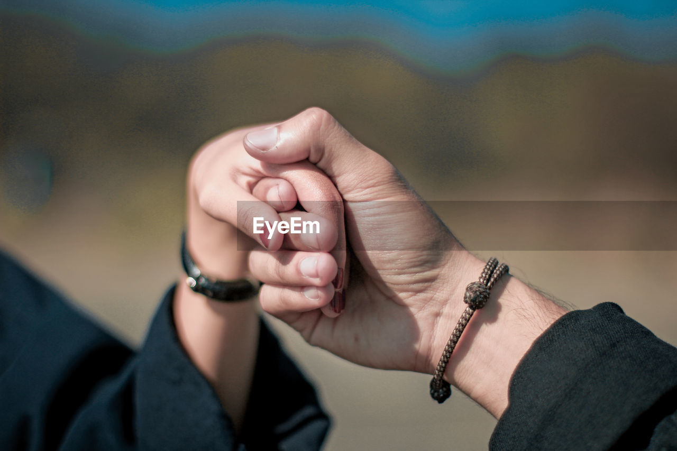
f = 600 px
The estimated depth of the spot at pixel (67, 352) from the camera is 317 millimetres.
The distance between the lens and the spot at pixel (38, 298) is 337 millimetres.
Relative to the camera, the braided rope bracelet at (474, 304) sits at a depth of 256 millimetres.
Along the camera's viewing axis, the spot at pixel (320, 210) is 248 millimetres out.
